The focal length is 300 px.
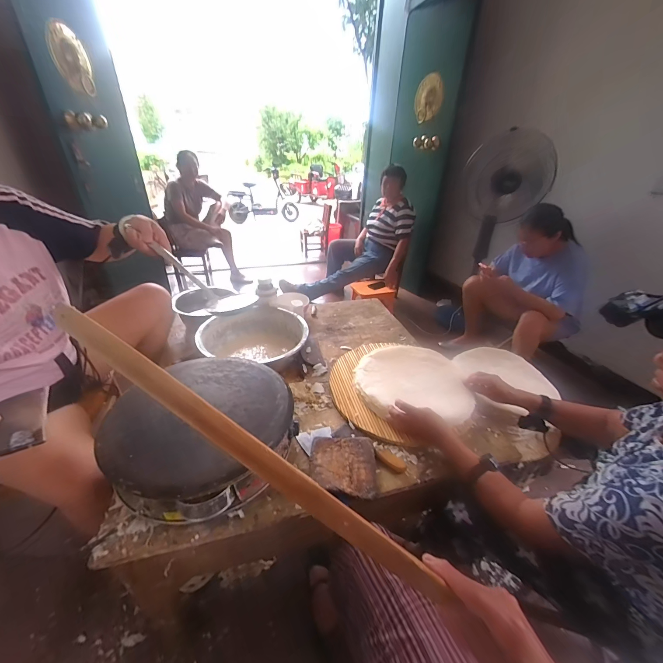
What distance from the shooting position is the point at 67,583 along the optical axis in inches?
35.81

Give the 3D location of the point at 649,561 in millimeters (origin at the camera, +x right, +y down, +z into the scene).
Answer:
(460, 332, 432)

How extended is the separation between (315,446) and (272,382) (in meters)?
0.187

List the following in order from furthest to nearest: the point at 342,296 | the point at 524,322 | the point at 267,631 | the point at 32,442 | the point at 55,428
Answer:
the point at 342,296 → the point at 524,322 → the point at 267,631 → the point at 55,428 → the point at 32,442

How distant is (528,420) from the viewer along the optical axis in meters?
0.820

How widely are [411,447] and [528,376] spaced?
1.955ft

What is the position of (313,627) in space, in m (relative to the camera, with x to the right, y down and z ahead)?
(-0.048, 0.781, 0.788)

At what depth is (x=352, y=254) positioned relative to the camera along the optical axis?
246.1 cm

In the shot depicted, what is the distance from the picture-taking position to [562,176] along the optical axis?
1.465m

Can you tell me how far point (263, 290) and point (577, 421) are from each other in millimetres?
1052

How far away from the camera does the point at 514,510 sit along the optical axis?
1.959 ft

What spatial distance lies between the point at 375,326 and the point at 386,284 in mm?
1099

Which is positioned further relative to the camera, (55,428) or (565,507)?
(55,428)

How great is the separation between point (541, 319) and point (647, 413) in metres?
0.782

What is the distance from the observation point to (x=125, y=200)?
1.988 metres

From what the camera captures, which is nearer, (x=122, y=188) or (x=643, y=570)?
(x=643, y=570)

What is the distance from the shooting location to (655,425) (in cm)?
56.0

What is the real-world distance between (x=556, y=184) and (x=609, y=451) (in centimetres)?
145.9

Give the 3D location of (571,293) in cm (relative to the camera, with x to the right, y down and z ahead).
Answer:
(103.7, -16.4, 129.1)

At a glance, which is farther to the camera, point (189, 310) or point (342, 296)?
point (342, 296)

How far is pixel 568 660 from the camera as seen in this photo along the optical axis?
2.523ft

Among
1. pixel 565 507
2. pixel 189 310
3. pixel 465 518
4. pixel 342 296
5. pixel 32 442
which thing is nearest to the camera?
pixel 32 442

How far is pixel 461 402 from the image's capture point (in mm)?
864
